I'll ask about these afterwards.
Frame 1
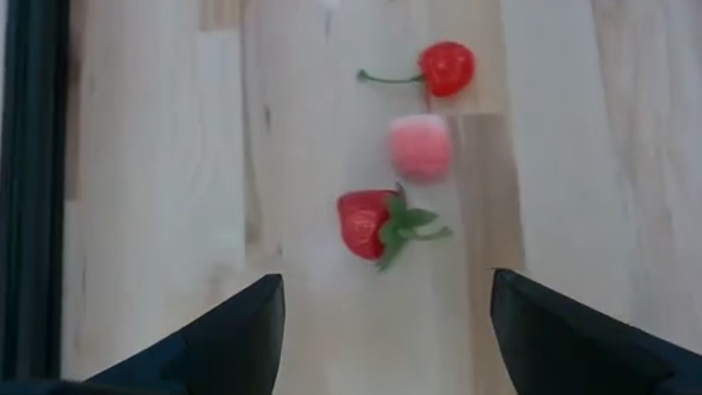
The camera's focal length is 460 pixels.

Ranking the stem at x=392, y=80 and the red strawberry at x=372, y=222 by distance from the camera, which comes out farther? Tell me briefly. I think the stem.
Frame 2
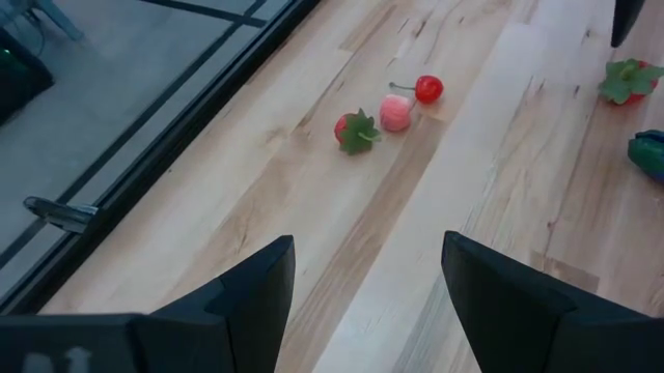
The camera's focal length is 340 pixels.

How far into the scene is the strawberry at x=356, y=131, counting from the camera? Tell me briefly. The camera is 27.8 centimeters from the strawberry at x=356, y=131.
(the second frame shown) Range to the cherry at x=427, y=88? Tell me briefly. Roughly 29.6 centimeters.
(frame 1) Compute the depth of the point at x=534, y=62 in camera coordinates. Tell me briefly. I'd say 22.3 centimeters.
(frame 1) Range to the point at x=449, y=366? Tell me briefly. About 20.4 centimeters.
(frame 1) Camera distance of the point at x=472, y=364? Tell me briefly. 20.3 centimeters from the camera.
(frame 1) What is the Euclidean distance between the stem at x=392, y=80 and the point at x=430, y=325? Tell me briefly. That's roughly 11.9 centimeters.
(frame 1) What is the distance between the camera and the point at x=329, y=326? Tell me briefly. The point at x=329, y=326 sits about 21.1 centimeters away.
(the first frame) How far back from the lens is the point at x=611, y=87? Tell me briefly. 21.8 centimeters from the camera.
